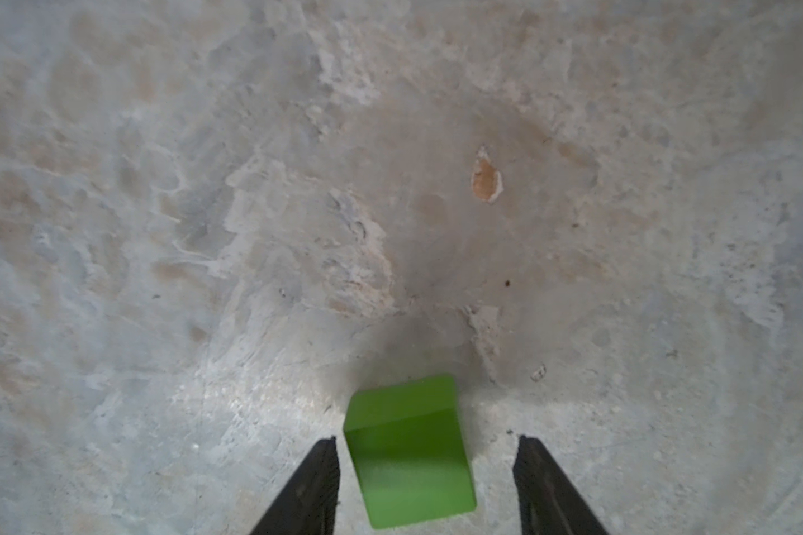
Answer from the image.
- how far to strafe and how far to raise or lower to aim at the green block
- left: 0.005 m; up: 0.008 m
